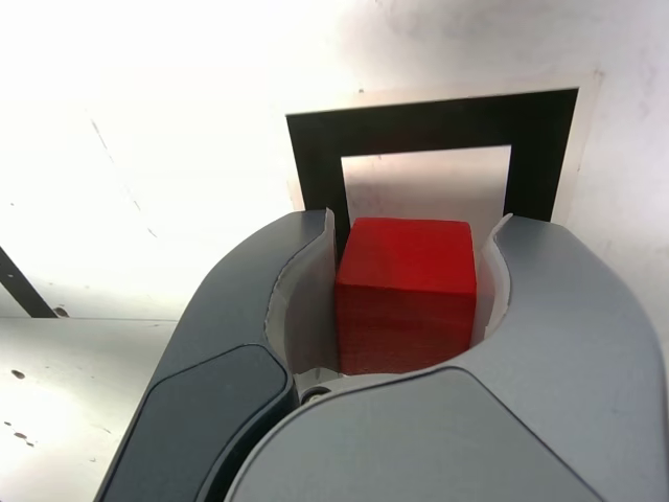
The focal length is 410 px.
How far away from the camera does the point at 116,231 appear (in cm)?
19.6

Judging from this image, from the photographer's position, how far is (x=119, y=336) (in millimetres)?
250

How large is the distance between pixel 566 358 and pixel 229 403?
2.10 inches

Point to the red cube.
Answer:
(407, 290)

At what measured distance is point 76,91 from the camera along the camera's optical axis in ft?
0.51

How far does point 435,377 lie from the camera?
6.2cm

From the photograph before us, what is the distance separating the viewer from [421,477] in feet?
0.16

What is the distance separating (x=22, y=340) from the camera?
0.27m

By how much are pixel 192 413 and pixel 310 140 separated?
0.368 feet

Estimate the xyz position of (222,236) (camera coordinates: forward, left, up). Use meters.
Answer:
(0.189, 0.050, 0.007)

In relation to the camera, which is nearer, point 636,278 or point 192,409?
point 192,409

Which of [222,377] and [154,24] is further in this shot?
[154,24]

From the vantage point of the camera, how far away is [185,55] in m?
0.14

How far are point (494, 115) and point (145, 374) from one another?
26.1cm

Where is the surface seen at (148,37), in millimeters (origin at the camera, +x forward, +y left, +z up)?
(138, 62, 73)

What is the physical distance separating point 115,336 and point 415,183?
20.6cm

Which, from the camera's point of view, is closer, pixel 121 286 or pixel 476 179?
pixel 476 179

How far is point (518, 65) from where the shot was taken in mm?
128
